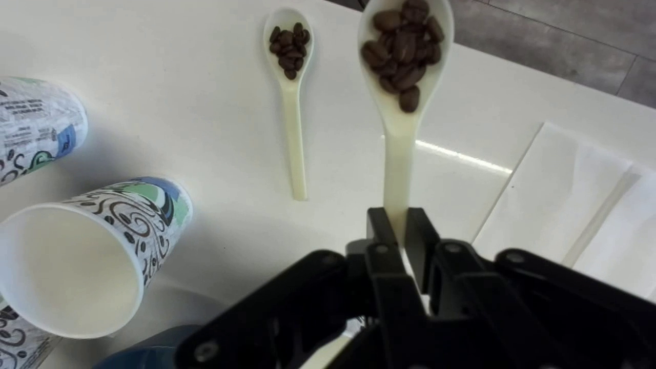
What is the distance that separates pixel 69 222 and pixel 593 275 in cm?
41.0

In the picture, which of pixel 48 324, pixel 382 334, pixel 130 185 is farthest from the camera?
pixel 130 185

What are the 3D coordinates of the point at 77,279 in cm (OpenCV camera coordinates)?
(-17.2, 6.3, 25.6)

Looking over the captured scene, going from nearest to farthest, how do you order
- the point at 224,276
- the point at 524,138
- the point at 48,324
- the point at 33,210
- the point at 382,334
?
1. the point at 382,334
2. the point at 33,210
3. the point at 48,324
4. the point at 524,138
5. the point at 224,276

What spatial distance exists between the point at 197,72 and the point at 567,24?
3.762ft

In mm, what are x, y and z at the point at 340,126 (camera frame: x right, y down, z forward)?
(8, -49, 300)

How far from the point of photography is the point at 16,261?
22.8cm

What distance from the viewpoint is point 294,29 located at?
10.68 inches

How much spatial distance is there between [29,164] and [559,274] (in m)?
0.303

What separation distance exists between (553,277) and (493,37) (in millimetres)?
1141

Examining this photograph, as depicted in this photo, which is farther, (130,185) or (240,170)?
(240,170)

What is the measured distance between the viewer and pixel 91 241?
267mm

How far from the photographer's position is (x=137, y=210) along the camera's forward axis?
0.800 feet

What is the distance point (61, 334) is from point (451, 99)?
1.012 ft

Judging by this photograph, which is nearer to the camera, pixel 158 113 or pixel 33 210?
pixel 33 210

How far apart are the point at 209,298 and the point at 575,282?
12.52 inches

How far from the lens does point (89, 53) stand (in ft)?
0.950

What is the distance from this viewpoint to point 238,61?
0.941 feet

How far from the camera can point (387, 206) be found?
16.7cm

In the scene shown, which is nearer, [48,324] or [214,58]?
[48,324]

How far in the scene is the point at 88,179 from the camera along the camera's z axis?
1.059ft

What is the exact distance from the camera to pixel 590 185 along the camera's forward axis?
0.306 meters

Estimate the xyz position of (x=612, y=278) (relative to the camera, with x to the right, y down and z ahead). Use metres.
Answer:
(0.249, 0.081, 0.331)
